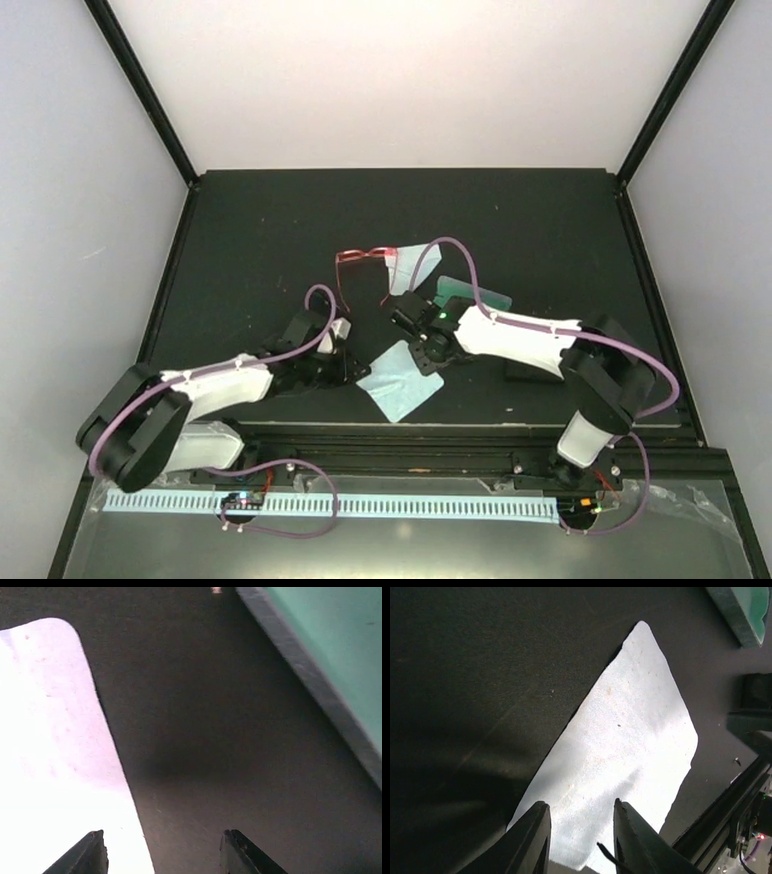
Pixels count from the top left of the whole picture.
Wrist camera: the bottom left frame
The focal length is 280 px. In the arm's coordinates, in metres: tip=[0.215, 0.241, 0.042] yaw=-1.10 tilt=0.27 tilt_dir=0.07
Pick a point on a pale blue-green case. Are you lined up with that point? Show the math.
Pale blue-green case: at (329, 641)
Where the gripper would land: (156, 803)
Error right in the picture ≈ 0.075 m
Error up in the picture ≈ 0.073 m
Picture right, in the arm's axes = (cos(yaw), sin(yaw)) = (cos(-1.10), sin(-1.10)) = (0.454, -0.891)
Picture up, in the arm's axes = (-sin(yaw), cos(yaw)) = (0.891, 0.454)
Move = error right · picture right + error up · picture up = 0.075 · (0.454, -0.891) + 0.073 · (0.891, 0.454) = (0.099, -0.034) m
New position = tip + move = (0.215, 0.241) + (0.099, -0.034) = (0.314, 0.207) m
Distance to move = √(0.099² + (-0.034)²) = 0.105 m
Lined up (within 0.02 m)? 0.105 ≥ 0.02, so no
